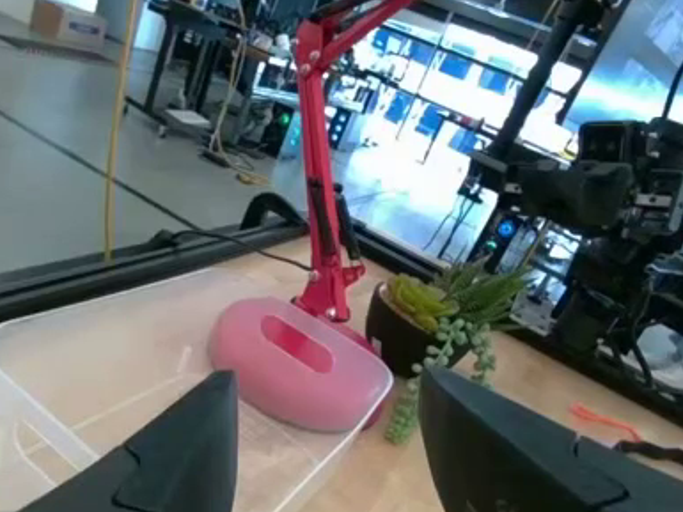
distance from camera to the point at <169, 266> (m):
0.54
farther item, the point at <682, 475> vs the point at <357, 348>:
point at <682, 475>
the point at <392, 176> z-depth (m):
4.29
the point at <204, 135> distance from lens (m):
4.75
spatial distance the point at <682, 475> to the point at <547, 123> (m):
1.00
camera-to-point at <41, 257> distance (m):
2.19
